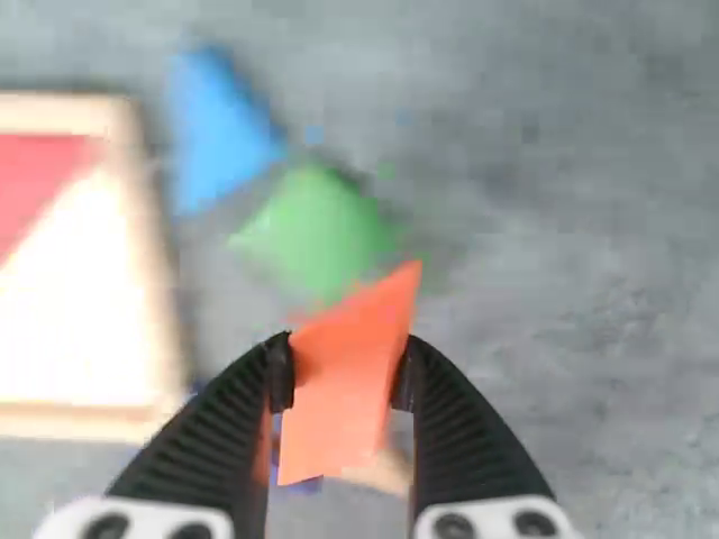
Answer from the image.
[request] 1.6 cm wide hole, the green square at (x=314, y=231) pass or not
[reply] no
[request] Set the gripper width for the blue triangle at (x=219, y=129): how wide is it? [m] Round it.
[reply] Around 0.03 m, I'd say.
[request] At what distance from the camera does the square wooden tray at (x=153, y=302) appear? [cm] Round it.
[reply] Looks like 17 cm.
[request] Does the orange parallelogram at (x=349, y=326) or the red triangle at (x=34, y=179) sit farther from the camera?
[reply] Probably the red triangle.
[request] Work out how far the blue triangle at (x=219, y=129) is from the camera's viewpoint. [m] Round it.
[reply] Around 0.14 m.
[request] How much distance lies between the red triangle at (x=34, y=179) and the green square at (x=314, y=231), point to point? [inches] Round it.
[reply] About 3 in.
